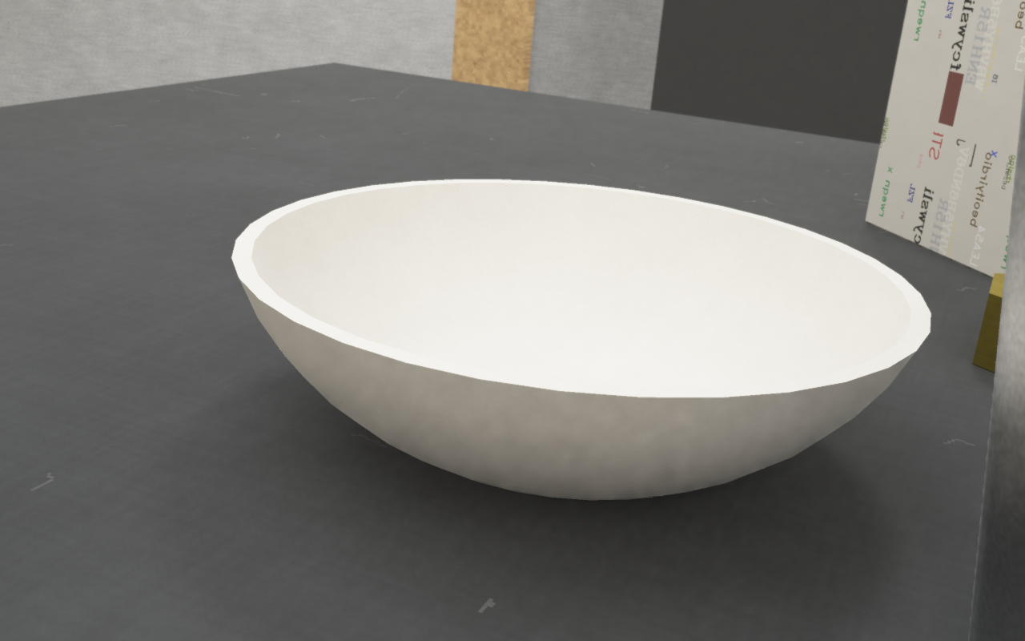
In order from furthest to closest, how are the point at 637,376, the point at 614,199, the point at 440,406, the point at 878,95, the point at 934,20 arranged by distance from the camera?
1. the point at 878,95
2. the point at 934,20
3. the point at 614,199
4. the point at 637,376
5. the point at 440,406

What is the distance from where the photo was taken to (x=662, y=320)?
22.8 cm

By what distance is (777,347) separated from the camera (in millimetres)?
210

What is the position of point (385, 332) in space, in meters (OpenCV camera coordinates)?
(-0.024, 0.002, 0.212)

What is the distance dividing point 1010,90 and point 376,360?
0.235 metres

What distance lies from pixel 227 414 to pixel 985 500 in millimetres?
125

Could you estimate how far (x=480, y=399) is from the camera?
139 mm

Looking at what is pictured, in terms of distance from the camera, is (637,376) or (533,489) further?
(637,376)

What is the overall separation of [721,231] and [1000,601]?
123mm

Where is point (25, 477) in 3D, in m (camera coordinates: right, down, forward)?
(-0.074, 0.024, 0.167)

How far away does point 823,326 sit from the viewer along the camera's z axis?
20.4cm

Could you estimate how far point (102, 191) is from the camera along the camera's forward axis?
328 mm

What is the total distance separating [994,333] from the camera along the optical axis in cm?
24.1

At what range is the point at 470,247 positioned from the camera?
0.235 meters

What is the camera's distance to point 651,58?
2.596m

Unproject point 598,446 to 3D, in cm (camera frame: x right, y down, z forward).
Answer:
(1.1, 1.6, 14.2)

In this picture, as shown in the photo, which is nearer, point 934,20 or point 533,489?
point 533,489

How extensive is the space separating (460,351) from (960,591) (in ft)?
0.334

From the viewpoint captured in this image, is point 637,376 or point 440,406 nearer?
point 440,406

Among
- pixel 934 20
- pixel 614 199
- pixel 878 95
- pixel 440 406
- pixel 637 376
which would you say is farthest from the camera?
pixel 878 95

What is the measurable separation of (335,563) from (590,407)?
0.044m

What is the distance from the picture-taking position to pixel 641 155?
0.446 metres

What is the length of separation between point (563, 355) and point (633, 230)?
0.116 feet
